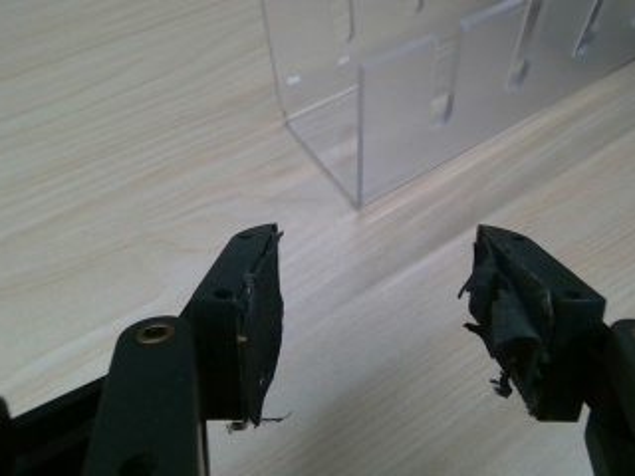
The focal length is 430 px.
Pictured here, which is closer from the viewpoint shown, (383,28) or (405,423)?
(405,423)

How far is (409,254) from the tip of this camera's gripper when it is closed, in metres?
0.064

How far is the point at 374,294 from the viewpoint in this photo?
0.165 m

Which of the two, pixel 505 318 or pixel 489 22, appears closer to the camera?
pixel 505 318

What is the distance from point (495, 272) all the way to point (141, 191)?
0.539 feet

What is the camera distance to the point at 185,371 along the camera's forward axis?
0.203ft

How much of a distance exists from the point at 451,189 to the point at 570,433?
104mm

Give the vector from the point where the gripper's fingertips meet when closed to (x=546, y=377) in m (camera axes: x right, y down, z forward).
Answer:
(0.025, 0.017, -0.039)

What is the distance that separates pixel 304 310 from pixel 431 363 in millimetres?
50

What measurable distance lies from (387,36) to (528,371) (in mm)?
181

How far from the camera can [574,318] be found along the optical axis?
70 mm

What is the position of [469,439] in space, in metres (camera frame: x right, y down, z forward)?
(0.049, 0.064, 0.135)

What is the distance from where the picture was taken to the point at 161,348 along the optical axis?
6.7 centimetres

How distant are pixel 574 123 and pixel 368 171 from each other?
0.388 ft

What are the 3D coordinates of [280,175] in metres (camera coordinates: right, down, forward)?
(-0.017, -0.029, 0.201)

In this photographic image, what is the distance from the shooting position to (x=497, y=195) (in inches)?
7.31

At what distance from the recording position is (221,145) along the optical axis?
0.703ft

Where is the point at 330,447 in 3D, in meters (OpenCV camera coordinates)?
(0.004, 0.067, 0.137)

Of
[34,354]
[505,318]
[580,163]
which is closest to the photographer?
[505,318]

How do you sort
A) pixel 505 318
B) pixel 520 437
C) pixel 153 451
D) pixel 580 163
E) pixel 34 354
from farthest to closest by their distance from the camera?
pixel 580 163, pixel 34 354, pixel 520 437, pixel 505 318, pixel 153 451

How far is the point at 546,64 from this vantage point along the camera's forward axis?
17.8 cm

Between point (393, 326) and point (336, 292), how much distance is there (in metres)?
0.026

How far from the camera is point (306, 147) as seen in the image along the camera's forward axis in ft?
0.686

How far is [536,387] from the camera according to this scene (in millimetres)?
76

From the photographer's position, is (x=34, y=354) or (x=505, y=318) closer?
(x=505, y=318)

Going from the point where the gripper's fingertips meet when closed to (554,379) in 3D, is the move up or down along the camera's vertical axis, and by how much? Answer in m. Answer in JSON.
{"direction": "down", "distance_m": 0.018}

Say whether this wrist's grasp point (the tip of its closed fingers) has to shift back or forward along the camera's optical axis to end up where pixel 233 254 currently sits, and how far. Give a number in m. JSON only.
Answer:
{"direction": "back", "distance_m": 0.024}
